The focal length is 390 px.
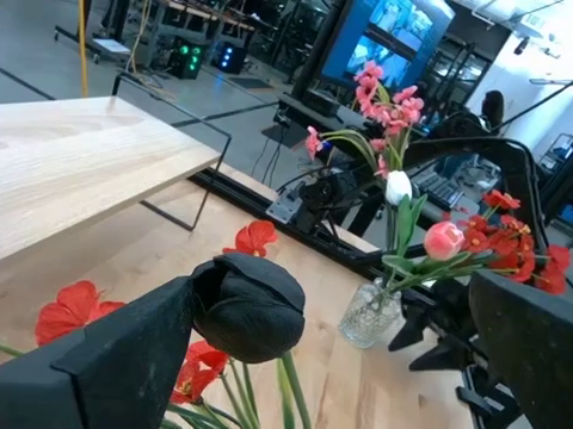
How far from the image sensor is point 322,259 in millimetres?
775

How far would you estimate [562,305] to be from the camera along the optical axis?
0.079 meters

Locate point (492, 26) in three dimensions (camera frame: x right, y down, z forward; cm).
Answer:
(216.6, -197.7, 400.4)

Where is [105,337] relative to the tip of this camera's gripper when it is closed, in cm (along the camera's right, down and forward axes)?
(-4.5, 0.2, -3.9)

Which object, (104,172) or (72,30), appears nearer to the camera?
(104,172)

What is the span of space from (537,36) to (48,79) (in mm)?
4643

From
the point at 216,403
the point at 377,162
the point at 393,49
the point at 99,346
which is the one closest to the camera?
the point at 99,346

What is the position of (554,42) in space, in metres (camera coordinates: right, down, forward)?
(2.808, -1.807, 3.968)

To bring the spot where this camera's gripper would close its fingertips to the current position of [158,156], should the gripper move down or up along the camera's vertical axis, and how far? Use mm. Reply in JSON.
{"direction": "up", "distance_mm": 94}

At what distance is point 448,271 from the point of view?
501mm

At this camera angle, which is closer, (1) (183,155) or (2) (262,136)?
(1) (183,155)

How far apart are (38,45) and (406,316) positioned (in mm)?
4171

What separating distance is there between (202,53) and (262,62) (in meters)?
0.709

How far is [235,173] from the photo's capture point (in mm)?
931

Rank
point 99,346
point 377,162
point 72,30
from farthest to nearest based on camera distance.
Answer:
1. point 72,30
2. point 377,162
3. point 99,346

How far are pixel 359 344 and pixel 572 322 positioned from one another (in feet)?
1.789

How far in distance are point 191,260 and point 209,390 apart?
22.6cm

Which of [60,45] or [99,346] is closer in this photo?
[99,346]

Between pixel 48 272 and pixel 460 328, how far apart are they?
0.539 meters

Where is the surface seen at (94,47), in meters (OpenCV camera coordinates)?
(-1.948, -1.707, 3.961)

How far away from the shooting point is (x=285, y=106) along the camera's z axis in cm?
137.6

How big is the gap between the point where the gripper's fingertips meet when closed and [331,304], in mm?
559

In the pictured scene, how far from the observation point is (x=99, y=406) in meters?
0.065

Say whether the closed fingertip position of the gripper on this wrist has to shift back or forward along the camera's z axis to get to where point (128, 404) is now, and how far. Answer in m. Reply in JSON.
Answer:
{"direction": "back", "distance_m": 0.036}

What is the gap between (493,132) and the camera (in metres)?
0.574

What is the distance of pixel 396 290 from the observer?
54.3cm

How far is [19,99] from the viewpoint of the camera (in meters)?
2.608
